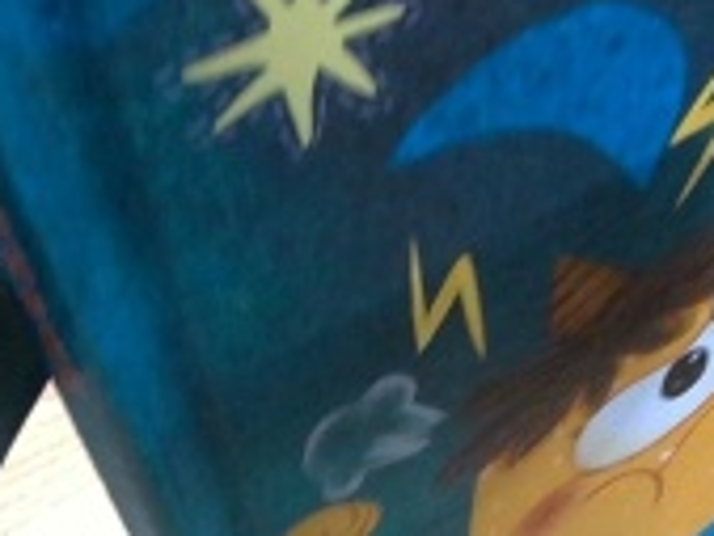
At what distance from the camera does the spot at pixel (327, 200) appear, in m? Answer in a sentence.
Seen from the camera, the spot at pixel (327, 200) lies at a depth of 0.073 m.
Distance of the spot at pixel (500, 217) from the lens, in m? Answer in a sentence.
Looking through the camera, the spot at pixel (500, 217) is about 0.084 m away.
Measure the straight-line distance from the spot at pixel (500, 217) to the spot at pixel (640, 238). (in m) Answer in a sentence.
The direct distance between the spot at pixel (500, 217) and the spot at pixel (640, 238) works out to 0.021 m.
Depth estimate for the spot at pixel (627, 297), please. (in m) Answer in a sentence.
The camera sees the spot at pixel (627, 297) at a depth of 0.101 m.
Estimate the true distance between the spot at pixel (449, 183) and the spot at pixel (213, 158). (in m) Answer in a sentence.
The actual distance between the spot at pixel (449, 183) and the spot at pixel (213, 158) is close to 0.022 m.
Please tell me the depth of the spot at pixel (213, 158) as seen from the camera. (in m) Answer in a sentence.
The depth of the spot at pixel (213, 158) is 0.066 m.
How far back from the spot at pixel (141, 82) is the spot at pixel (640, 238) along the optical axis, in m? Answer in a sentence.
The additional distance from the camera to the spot at pixel (640, 238), beyond the spot at pixel (141, 82), is 0.036 m.
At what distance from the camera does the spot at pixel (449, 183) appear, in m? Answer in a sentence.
The spot at pixel (449, 183) is at a depth of 0.079 m.
